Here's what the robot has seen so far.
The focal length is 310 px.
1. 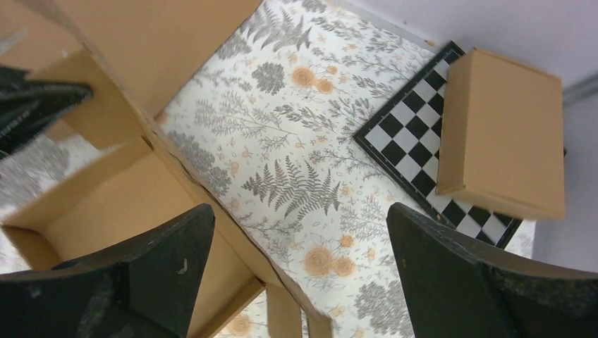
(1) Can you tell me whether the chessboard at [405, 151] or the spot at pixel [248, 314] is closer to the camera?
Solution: The spot at pixel [248, 314].
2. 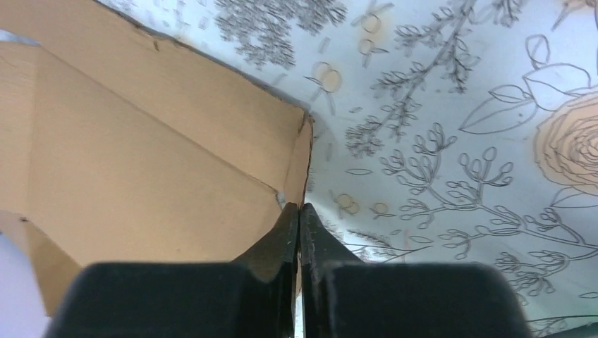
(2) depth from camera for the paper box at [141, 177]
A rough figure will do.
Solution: 0.23 m.
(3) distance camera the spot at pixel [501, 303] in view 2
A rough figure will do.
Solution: 0.03 m.
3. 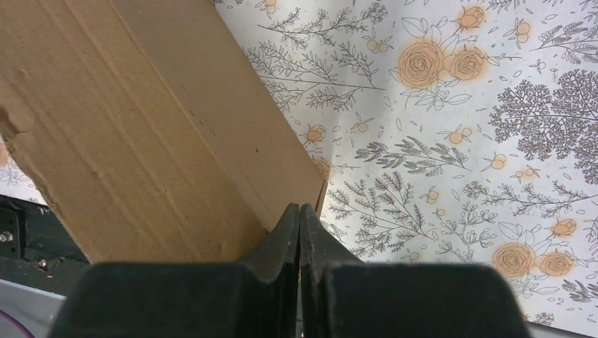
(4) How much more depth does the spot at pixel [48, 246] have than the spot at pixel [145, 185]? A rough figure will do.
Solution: 0.27 m.
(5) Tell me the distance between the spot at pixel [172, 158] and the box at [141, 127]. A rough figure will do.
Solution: 0.02 m.
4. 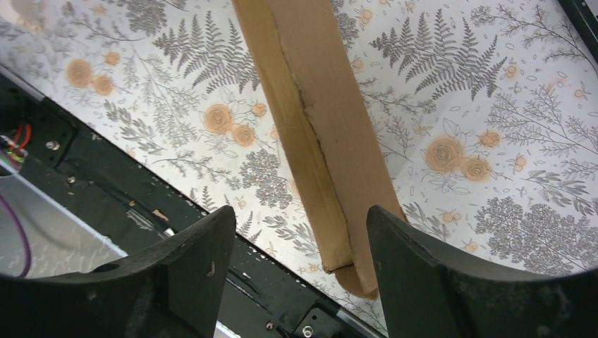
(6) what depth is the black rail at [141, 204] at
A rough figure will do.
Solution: 0.43 m.
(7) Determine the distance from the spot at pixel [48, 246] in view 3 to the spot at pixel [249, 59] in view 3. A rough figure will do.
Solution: 0.36 m.
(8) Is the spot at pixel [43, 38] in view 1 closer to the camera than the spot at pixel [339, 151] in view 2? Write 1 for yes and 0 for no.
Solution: 0
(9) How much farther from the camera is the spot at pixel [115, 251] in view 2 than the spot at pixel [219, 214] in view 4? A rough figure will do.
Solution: 0.14 m.
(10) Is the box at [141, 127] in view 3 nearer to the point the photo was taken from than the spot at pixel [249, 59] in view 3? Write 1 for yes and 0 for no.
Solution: 1
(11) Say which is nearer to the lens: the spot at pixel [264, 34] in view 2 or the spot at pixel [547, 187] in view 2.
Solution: The spot at pixel [547, 187] in view 2.
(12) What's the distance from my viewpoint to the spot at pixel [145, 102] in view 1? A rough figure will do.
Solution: 0.46 m.
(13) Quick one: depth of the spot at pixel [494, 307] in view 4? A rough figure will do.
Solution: 0.05 m.
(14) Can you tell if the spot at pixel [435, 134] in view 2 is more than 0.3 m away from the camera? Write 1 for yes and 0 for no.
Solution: 0
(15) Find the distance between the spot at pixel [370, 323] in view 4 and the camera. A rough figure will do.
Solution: 0.40 m.
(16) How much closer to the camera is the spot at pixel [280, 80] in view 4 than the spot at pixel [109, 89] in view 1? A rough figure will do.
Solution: 0.08 m.
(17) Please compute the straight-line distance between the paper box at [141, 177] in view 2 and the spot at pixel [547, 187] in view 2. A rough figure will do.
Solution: 0.25 m.
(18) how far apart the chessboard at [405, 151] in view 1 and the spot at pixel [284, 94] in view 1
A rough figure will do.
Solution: 0.23 m.
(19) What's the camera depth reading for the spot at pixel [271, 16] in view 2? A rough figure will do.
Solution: 0.14 m.
